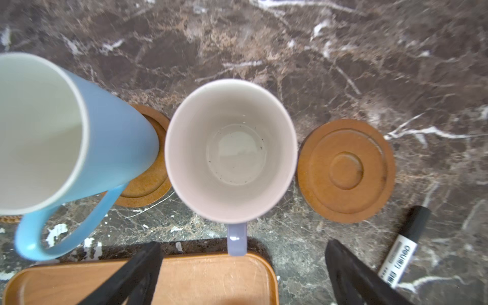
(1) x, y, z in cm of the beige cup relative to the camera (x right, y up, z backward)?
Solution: (-1.2, 0.5, -19.8)
